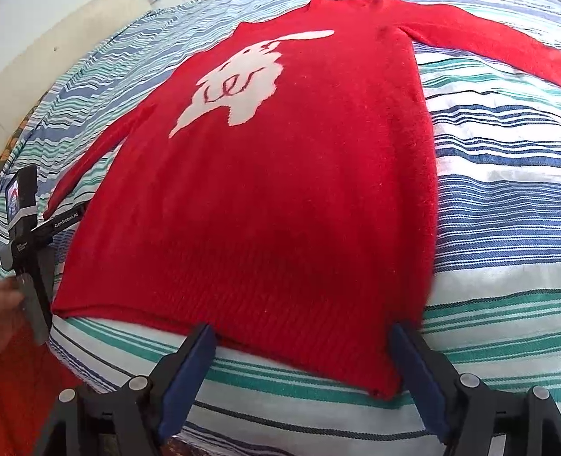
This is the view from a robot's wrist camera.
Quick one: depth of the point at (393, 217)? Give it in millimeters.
It's about 121 mm away.

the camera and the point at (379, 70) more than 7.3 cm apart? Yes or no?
Yes

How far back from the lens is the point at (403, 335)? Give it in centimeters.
The point at (403, 335) sits about 8.5 cm away.

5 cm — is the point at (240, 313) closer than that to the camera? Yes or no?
No

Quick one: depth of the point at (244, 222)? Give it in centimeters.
Approximately 14.7 cm.

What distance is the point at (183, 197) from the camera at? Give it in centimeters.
Somewhere near 17.9 cm.

